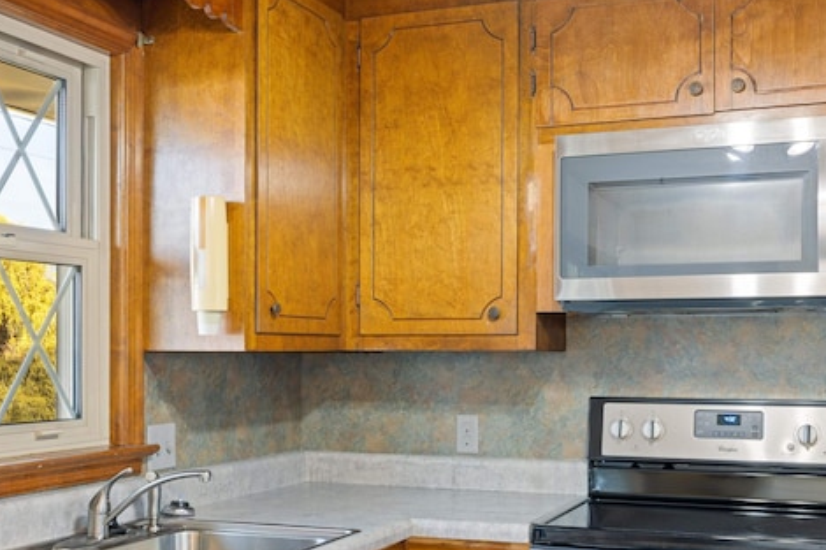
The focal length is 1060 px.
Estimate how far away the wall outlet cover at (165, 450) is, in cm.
264.6
